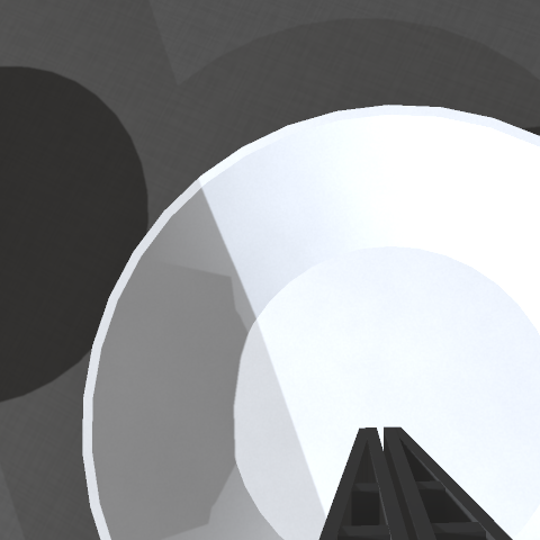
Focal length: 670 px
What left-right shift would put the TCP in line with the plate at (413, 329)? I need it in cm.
2.1 to the right
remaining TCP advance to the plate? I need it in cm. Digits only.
9.8
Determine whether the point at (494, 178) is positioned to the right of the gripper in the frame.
yes
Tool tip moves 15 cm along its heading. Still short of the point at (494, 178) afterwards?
no
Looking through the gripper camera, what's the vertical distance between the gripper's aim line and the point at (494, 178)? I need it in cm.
3.4 up
